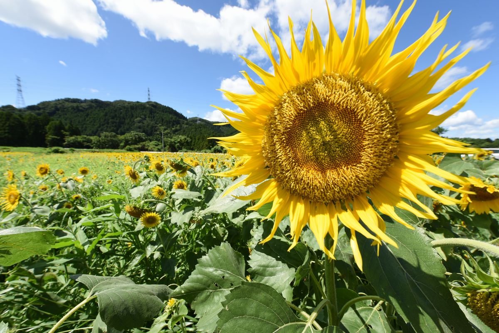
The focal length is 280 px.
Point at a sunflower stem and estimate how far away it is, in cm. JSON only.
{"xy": [331, 287], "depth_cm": 32.1}
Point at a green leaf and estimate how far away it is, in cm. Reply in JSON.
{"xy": [276, 262], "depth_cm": 44.1}
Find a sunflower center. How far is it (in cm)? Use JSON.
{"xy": [331, 138], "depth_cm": 33.5}
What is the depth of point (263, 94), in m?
0.338
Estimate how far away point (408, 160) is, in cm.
30.8
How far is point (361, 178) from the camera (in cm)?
31.6
